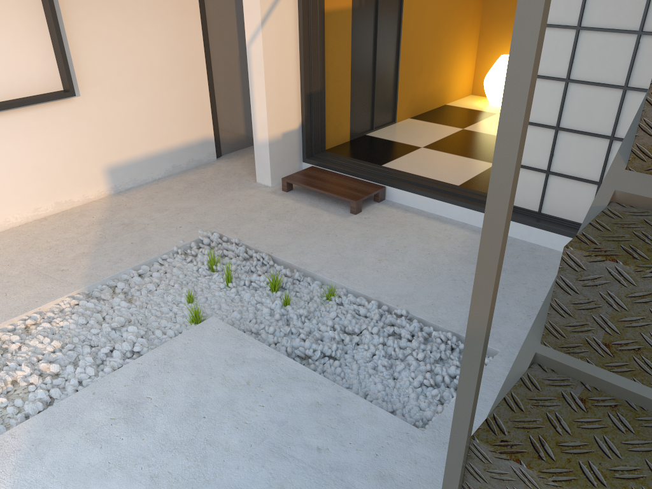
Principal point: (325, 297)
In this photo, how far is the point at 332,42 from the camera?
4.29m

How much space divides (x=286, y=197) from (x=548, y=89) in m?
1.88

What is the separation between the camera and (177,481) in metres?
1.90

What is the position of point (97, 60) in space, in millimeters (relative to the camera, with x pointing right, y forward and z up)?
(-1541, 3784, 1598)

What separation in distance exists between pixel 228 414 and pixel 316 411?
0.34m

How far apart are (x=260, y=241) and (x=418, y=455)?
195cm

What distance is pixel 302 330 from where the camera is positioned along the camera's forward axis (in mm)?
2708

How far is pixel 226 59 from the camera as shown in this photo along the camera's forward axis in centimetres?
465

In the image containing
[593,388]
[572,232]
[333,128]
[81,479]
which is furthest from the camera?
[333,128]

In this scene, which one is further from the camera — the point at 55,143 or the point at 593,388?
the point at 55,143

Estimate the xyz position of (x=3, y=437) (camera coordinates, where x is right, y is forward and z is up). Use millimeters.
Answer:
(-1187, 2068, -513)

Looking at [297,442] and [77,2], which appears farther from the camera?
[77,2]

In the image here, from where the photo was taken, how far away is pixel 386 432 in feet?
6.81

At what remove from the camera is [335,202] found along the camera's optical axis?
160 inches

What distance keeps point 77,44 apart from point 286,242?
189cm

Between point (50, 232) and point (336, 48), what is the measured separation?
2.50 meters

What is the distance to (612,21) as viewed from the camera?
9.27 ft

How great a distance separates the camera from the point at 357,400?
2222mm

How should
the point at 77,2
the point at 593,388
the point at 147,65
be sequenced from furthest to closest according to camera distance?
the point at 147,65, the point at 77,2, the point at 593,388

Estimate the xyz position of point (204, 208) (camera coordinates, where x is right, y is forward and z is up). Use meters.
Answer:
(-0.86, 3.98, 0.63)

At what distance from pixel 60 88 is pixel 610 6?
3256 mm

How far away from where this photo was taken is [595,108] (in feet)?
9.99

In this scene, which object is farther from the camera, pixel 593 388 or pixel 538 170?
pixel 538 170
